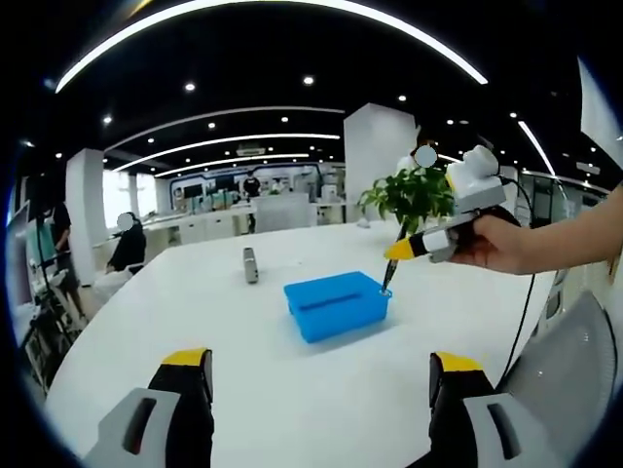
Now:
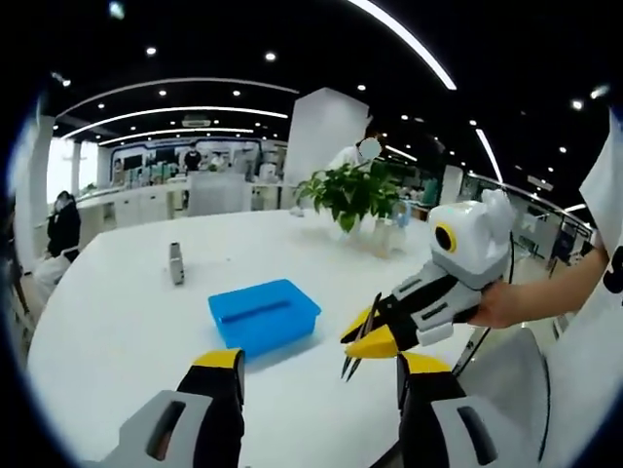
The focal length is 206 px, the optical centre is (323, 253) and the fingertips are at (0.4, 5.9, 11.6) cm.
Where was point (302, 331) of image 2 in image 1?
[375, 316]
